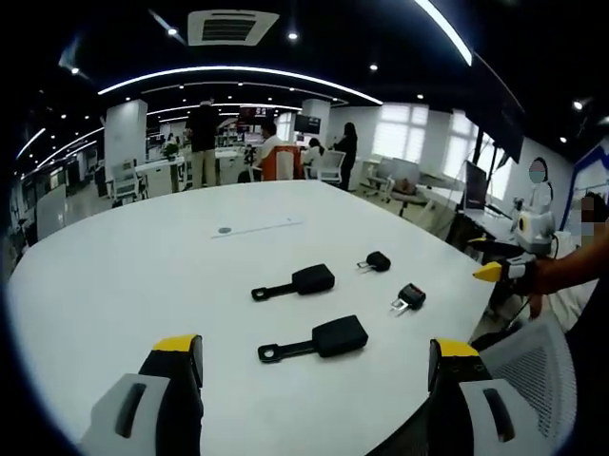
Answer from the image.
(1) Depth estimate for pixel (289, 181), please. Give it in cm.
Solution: 119.0 cm
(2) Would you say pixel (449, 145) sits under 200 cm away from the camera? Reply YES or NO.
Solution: NO
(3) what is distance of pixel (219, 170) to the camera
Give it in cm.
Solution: 310.1 cm
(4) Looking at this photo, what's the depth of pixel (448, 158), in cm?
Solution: 369.9 cm
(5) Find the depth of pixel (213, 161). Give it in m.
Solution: 2.648 m
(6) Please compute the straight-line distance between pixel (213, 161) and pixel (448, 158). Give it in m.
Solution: 4.942 m
